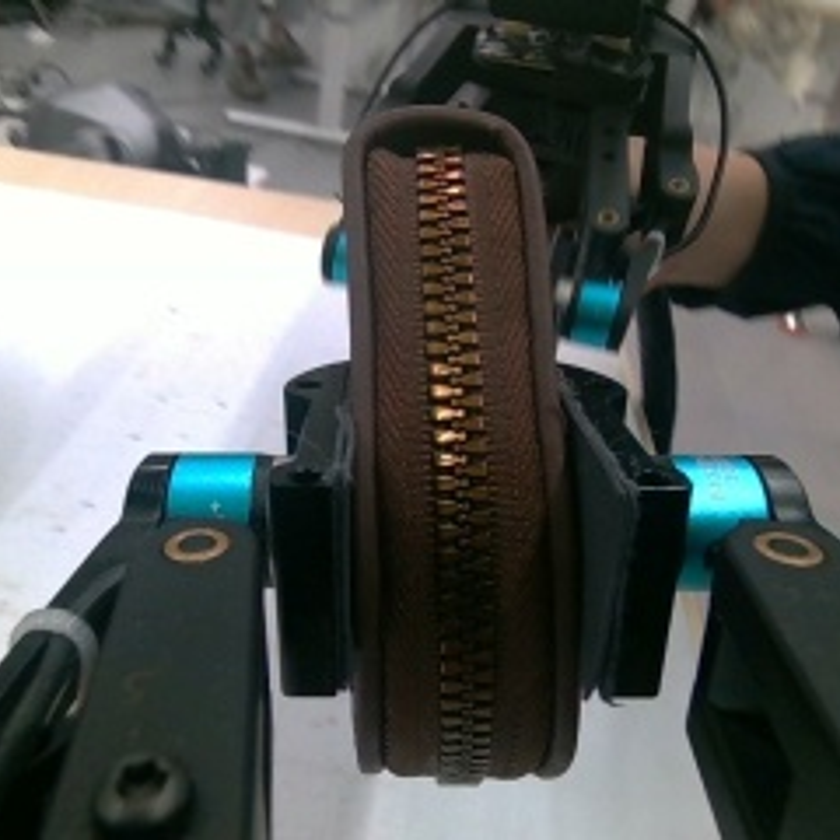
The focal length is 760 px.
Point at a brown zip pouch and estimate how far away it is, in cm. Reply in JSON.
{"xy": [467, 701], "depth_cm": 9.1}
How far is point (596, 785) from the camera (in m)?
0.220
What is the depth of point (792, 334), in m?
1.938
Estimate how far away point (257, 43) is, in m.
3.027
